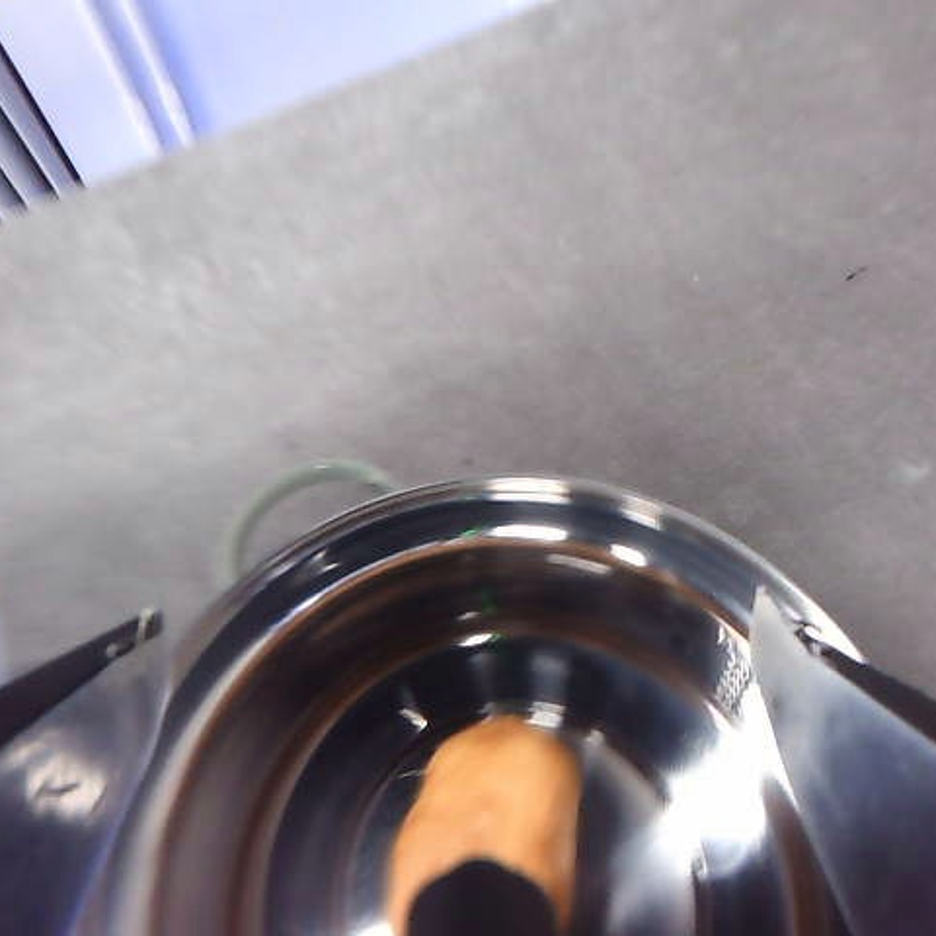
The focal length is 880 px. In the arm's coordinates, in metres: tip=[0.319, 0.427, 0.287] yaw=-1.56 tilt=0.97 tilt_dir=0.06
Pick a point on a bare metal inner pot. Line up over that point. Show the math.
Bare metal inner pot: at (301, 706)
Spot straight below the gripper: (498, 904)
Error right in the image ≈ -0.066 m
Error up in the image ≈ 0.048 m
Image right, in the arm's axes = (cos(yaw), sin(yaw)) = (cos(-1.56), sin(-1.56)) = (0.011, -1.000)
Image up, in the arm's axes = (-sin(yaw), cos(yaw)) = (1.000, 0.011)
Move = error right × image right + error up × image up = -0.066 × (0.011, -1.000) + 0.048 × (1.000, 0.011) = (0.047, 0.067) m
Target = tip + move = (0.319, 0.427) + (0.047, 0.067) = (0.366, 0.494) m
Length of the move = √(0.047² + 0.067²) = 0.082 m
Lined up before the move (within 0.02 m)? 0.082 ≥ 0.02, so no
